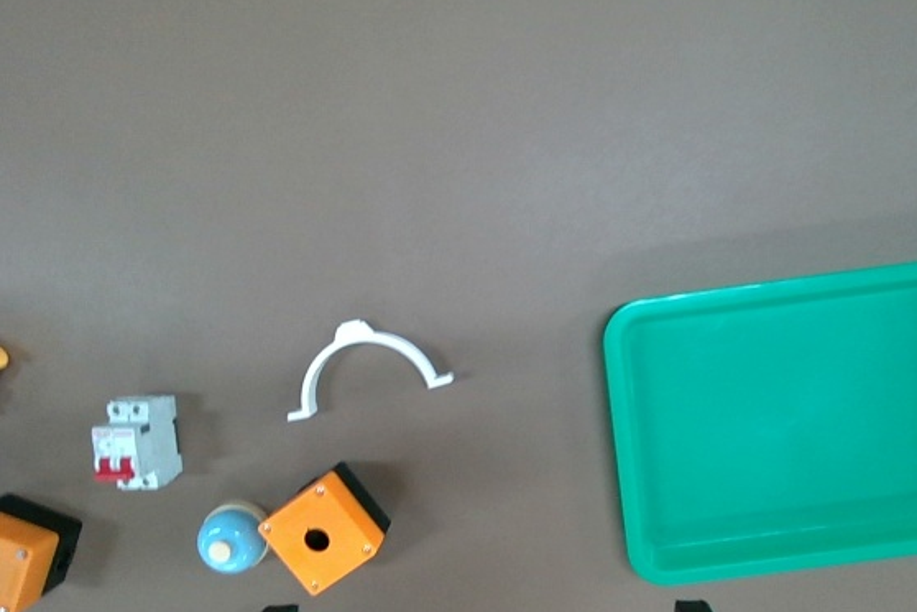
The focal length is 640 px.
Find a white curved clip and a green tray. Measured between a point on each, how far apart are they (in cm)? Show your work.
White curved clip: pixel (355, 331), depth ≈ 55.4 cm
Green tray: pixel (806, 420), depth ≈ 58.1 cm
Difference across the image ≈ 41.2 cm
Depth difference = 58.1 − 55.4 = 2.7 cm
Straight-line distance = √(difference across the image² + depth difference²) = √(41.2² + 2.7²) = 41.3 cm
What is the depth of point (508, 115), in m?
0.532
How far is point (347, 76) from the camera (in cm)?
52.7
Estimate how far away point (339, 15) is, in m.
0.518
